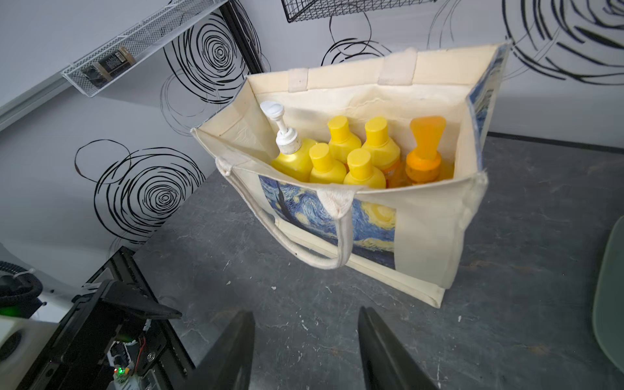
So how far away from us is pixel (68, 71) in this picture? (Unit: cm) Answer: Approx. 48.9 cm.
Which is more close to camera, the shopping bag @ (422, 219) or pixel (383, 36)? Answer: The shopping bag @ (422, 219).
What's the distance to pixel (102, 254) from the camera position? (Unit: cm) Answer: Approx. 66.7 cm.
